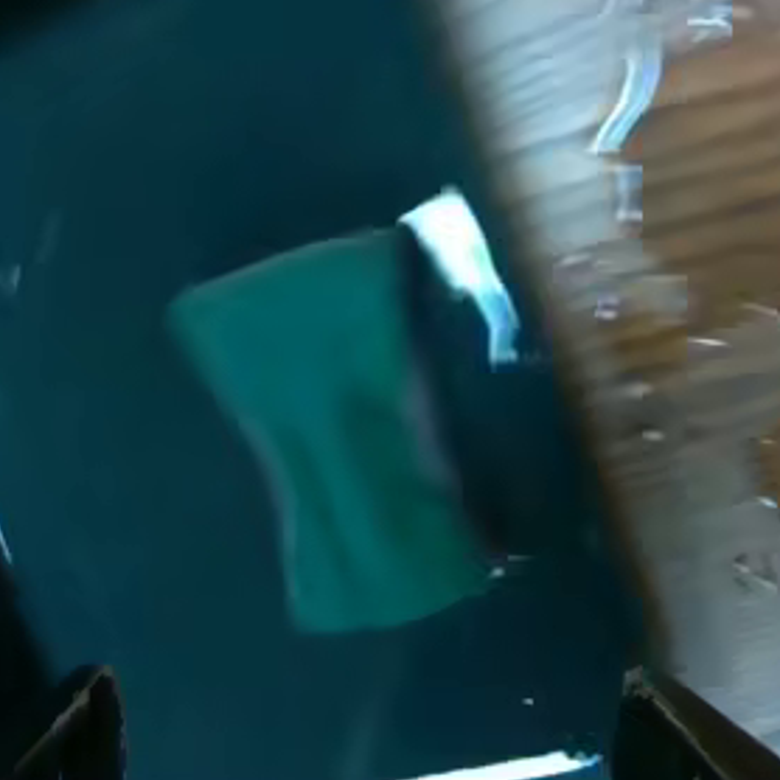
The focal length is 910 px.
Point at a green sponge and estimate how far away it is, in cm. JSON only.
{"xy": [329, 453], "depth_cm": 23.0}
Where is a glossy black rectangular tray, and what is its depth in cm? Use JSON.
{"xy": [9, 245], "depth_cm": 25.3}
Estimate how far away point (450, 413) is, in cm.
23.5
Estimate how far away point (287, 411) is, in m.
0.229
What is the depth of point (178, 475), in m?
0.256
